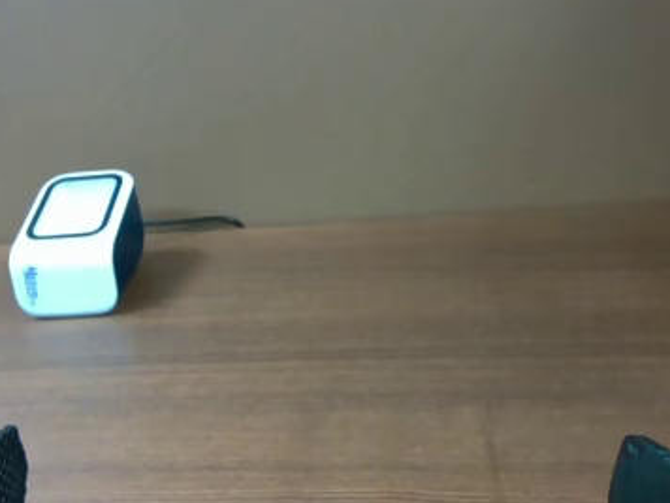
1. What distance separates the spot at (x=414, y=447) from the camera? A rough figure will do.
35 centimetres
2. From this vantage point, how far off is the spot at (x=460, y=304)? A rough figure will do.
48 centimetres
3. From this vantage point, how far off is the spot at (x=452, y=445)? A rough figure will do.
35 centimetres
